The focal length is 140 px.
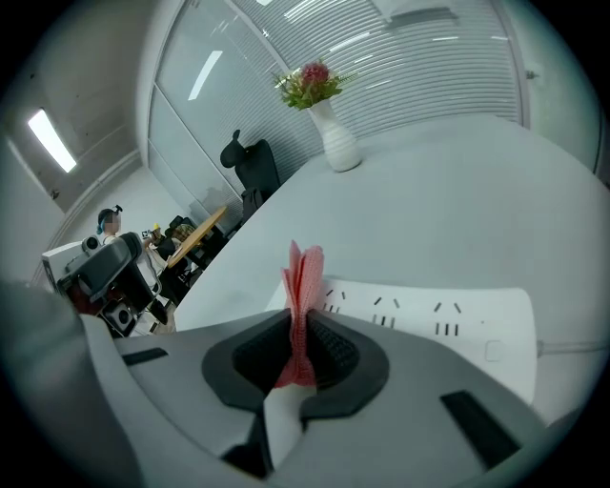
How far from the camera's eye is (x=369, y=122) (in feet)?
1.84

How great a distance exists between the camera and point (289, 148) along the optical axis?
884 millimetres

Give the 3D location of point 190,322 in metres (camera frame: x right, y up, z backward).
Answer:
(-0.269, -0.197, -0.267)

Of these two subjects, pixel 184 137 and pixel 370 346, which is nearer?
pixel 370 346

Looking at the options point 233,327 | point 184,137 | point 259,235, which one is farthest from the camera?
point 184,137

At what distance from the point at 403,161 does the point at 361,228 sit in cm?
24.1

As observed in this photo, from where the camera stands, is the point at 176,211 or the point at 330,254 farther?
the point at 176,211

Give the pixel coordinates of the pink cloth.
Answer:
[302,272]

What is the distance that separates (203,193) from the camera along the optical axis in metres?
1.77

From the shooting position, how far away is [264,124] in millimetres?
804

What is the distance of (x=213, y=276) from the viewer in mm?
360

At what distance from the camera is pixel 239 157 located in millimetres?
865

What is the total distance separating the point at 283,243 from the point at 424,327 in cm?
25.9

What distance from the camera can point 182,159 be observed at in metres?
1.38

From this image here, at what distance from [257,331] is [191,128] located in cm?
181.9

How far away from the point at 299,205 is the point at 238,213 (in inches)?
63.21

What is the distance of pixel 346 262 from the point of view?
0.18 m

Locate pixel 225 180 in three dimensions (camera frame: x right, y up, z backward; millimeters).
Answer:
(-827, 649, -1381)

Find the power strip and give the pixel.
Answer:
[458, 319]
